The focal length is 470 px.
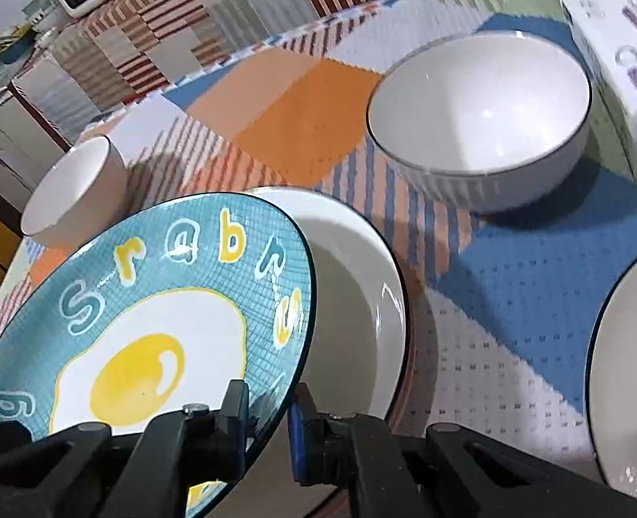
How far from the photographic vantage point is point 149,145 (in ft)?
1.54

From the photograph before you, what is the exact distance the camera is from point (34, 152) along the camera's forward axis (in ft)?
5.29

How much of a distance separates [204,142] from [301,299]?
0.31 m

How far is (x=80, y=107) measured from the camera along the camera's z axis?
1419 mm

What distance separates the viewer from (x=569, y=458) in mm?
160

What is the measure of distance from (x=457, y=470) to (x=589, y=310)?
0.512 ft

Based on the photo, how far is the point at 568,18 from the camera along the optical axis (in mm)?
257

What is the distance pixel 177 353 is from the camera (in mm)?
197

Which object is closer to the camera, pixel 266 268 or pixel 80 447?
pixel 80 447

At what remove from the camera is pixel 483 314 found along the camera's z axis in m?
0.21

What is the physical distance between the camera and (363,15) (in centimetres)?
44.1

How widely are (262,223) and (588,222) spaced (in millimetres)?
163

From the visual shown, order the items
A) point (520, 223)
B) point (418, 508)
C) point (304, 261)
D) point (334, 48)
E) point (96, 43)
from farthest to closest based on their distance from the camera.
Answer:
point (96, 43)
point (334, 48)
point (520, 223)
point (304, 261)
point (418, 508)

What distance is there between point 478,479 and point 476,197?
15.9 centimetres

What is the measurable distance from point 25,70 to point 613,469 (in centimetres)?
175.5

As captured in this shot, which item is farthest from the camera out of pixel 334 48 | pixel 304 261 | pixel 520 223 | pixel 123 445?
pixel 334 48

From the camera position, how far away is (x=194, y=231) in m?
0.22

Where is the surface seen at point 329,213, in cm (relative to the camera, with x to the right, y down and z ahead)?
(0.6, -2.4, 25.0)

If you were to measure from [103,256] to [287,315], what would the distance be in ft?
0.41

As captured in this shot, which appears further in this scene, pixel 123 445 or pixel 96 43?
pixel 96 43

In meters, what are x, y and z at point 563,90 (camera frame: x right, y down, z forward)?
(0.128, -0.087, 0.212)

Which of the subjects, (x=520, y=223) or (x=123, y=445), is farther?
(x=520, y=223)

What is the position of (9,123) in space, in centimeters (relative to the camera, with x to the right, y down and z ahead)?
(-114.6, -54.0, 148.2)
